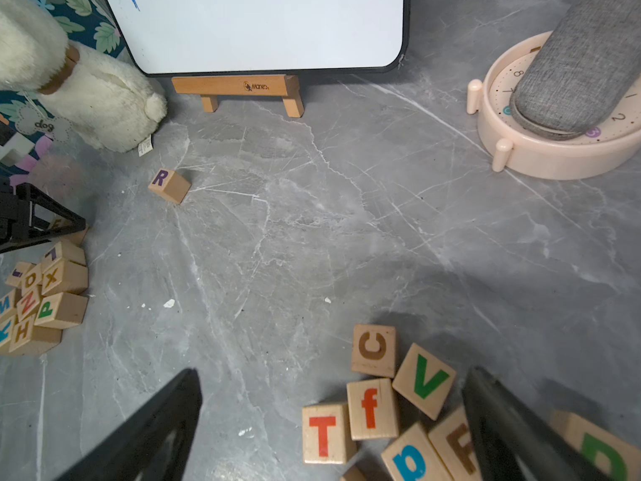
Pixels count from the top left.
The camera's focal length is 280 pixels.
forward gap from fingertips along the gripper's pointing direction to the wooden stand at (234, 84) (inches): 12.6
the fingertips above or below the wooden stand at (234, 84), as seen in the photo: below
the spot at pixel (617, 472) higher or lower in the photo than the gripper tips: lower
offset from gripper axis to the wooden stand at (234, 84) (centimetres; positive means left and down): [11.3, -7.6]
